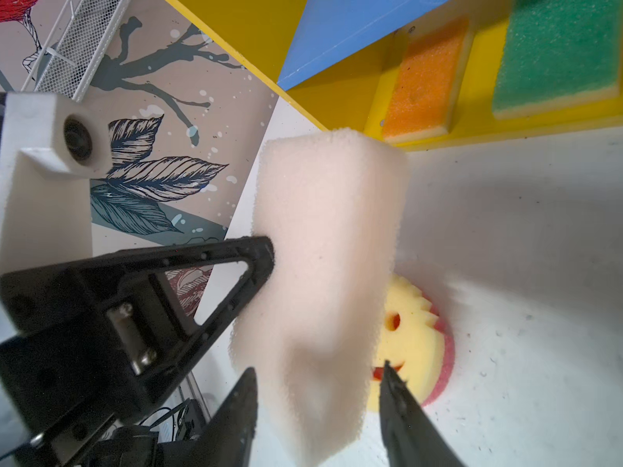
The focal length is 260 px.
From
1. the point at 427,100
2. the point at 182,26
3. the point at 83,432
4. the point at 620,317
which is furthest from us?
the point at 182,26

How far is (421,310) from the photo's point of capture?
0.634ft

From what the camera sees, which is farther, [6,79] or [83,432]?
[6,79]

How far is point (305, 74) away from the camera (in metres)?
0.236

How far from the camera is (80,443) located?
0.097 meters

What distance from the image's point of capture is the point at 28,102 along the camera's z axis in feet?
0.365

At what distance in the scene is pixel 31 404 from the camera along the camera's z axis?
0.293 feet

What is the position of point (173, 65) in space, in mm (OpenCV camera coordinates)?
(-300, -341, 574)

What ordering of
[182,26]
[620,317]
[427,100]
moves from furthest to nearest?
[182,26]
[427,100]
[620,317]

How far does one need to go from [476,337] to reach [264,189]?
0.604 feet

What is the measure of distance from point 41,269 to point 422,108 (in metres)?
0.292

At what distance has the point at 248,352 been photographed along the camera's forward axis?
13.5 centimetres

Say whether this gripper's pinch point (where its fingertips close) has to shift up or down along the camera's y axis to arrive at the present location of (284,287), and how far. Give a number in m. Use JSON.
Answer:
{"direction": "up", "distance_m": 0.027}

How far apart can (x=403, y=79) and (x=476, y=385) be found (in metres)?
0.283

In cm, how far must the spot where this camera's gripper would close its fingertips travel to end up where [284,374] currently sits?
2.4

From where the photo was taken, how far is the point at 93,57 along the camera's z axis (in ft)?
1.509

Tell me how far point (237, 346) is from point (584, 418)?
0.197m

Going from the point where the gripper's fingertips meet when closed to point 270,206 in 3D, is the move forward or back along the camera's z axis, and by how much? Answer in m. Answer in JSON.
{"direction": "forward", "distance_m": 0.036}

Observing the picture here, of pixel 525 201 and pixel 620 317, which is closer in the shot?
pixel 620 317

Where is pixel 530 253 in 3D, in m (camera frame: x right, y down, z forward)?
(0.158, 0.013, 0.185)

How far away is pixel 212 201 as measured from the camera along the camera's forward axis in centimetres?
66.3

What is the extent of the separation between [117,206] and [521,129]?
67.1 cm

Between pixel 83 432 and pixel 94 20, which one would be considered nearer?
pixel 83 432

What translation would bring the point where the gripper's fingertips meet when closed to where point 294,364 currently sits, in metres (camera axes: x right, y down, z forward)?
(-0.009, 0.002, 0.015)

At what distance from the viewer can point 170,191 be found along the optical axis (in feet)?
1.994

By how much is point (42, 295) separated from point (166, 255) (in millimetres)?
39

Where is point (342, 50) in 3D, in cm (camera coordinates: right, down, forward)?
(2.4, -12.9, 19.6)
